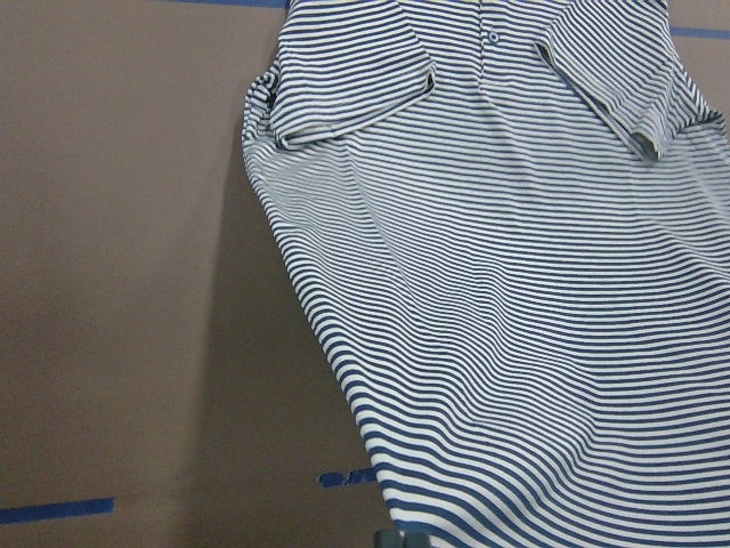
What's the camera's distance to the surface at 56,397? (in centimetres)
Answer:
37.7 cm
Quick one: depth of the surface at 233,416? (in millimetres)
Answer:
399 mm
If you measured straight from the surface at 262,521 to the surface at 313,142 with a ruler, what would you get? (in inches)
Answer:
11.3 in
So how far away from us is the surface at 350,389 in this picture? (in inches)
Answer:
9.3 in
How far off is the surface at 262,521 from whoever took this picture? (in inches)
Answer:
15.4 in
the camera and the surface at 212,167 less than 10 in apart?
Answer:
nope
